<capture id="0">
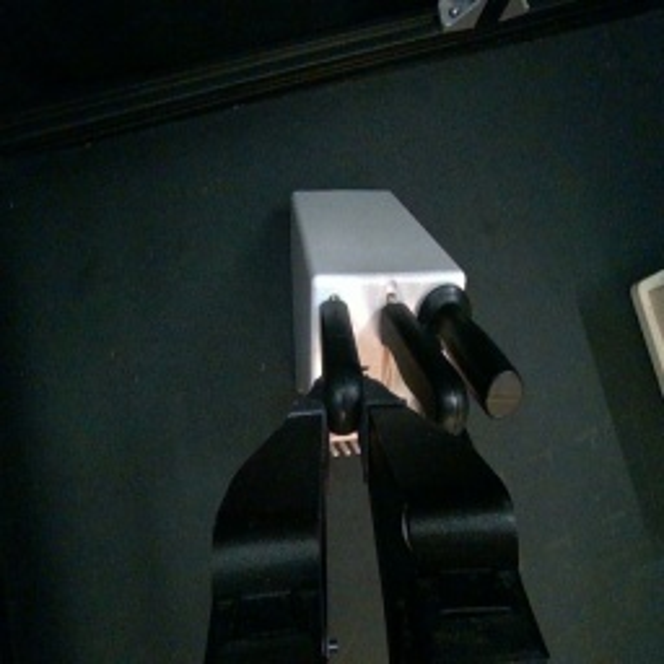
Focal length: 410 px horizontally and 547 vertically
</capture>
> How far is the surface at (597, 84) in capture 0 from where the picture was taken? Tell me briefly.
Roughly 333 mm.
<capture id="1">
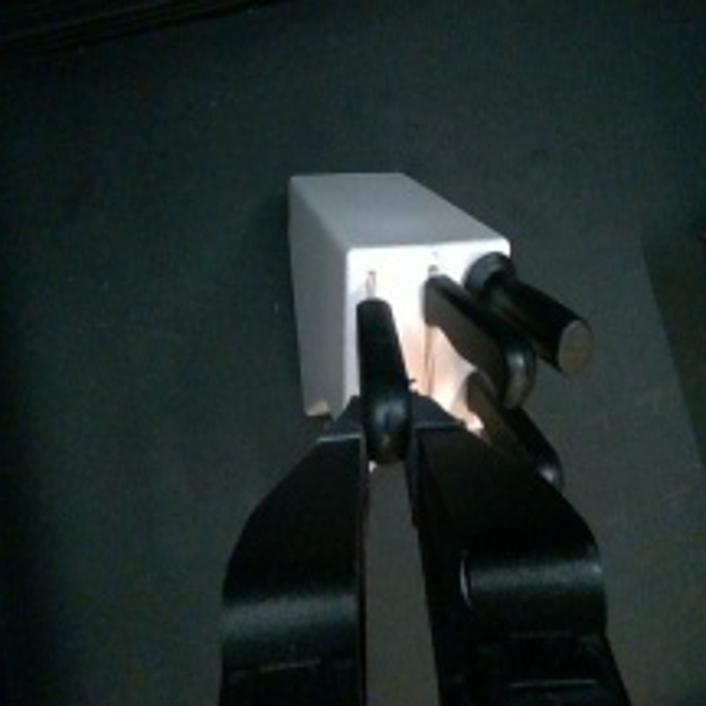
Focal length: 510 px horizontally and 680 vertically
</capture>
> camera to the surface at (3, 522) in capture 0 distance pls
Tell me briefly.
Estimated at 271 mm.
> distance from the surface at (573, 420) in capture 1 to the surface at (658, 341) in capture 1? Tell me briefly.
About 73 mm apart.
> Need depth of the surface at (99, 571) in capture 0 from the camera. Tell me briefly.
273 mm, roughly.
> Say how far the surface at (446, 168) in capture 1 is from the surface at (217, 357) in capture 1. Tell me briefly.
Roughly 175 mm in a straight line.
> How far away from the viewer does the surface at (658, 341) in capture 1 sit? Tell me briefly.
About 334 mm from the camera.
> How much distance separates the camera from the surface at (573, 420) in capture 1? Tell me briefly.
It's about 329 mm away.
